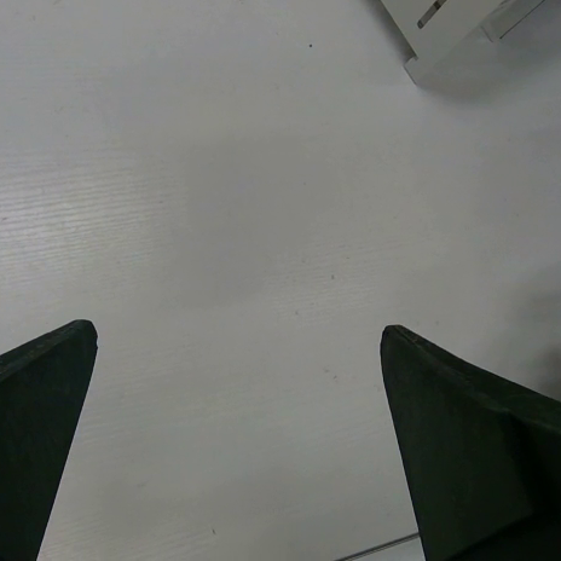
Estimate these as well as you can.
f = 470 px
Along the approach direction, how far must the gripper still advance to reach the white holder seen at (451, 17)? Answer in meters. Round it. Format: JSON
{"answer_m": 0.28}
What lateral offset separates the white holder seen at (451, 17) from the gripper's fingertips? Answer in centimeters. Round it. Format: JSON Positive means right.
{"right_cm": 15}
